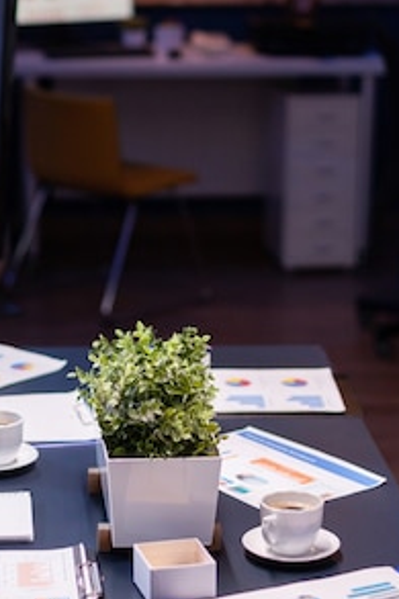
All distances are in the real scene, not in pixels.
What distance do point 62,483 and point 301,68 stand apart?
450cm

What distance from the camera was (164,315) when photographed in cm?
654

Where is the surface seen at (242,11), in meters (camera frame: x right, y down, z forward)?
(0.20, -1.32, 8.09)

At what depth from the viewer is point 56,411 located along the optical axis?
9.94 ft

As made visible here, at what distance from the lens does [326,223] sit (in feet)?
23.7

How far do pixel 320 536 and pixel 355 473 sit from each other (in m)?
0.30

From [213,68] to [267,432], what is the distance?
13.8 feet

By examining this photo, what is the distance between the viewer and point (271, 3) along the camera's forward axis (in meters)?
8.02

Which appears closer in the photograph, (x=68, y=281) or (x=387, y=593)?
(x=387, y=593)

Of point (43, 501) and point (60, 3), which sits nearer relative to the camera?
point (43, 501)

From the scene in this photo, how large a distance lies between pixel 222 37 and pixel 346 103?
71cm

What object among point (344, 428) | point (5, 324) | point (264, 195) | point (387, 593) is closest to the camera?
point (387, 593)

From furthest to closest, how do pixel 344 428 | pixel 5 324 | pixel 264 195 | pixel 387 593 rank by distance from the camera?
pixel 264 195
pixel 5 324
pixel 344 428
pixel 387 593

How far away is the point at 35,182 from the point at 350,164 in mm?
1280

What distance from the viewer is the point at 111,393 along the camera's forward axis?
245 centimetres

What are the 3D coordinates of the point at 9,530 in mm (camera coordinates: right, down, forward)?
(-267, 323, 2510)

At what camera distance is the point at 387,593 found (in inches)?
91.8

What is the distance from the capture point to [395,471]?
4.95 metres

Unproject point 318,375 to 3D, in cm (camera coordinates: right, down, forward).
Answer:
(22, 14, 326)

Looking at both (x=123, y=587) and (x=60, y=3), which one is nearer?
(x=123, y=587)

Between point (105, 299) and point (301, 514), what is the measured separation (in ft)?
13.6

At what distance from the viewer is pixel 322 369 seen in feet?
10.9

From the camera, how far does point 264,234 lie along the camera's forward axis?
7815mm
